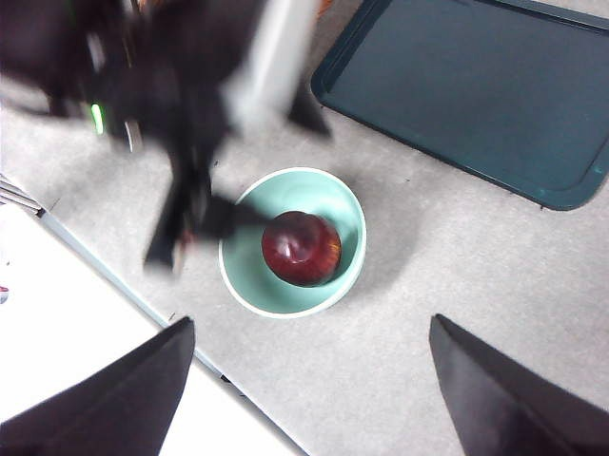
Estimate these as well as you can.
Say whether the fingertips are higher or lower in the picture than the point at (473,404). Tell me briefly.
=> The fingertips are higher in the picture.
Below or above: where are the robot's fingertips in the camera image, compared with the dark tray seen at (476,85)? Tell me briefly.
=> The robot's fingertips appear below the dark tray seen at (476,85) in the camera image.
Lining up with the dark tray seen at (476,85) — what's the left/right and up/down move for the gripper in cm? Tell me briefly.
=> 14.1 cm right and 5.1 cm up to line up with the dark tray seen at (476,85).
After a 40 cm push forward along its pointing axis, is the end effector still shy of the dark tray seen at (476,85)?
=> no
